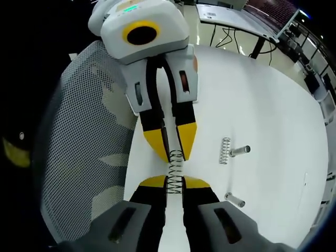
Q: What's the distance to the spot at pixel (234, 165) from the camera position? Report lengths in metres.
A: 0.187 metres
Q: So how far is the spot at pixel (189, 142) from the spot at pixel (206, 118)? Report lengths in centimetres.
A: 12.1 centimetres
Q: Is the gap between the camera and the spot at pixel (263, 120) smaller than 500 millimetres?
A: Yes
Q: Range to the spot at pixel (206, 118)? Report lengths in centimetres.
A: 22.3 centimetres
